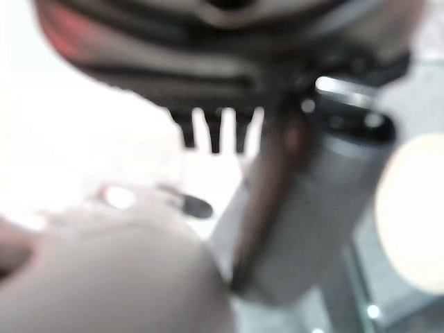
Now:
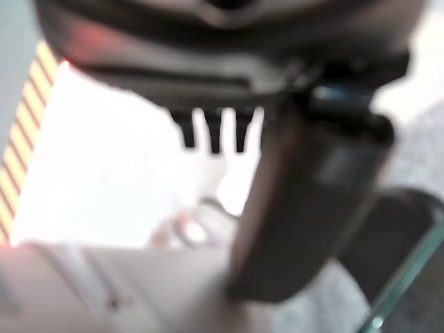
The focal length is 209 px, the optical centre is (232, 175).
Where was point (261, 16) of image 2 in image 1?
on the gripper
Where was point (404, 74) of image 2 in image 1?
on the gripper
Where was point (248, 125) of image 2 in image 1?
on the gripper
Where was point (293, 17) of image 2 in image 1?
on the gripper
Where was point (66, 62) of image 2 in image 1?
on the gripper
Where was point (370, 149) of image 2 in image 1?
on the gripper
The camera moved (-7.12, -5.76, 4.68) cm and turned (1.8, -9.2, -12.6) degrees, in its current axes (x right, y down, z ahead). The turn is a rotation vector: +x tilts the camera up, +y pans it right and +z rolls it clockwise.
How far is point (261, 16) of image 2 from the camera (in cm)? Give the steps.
Match in image 1: it moves with the camera, so can't triangulate
Depth by eye ~ 4.0 cm
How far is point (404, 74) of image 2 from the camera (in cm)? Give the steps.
Match in image 1: it moves with the camera, so can't triangulate
Depth by eye ~ 4.8 cm
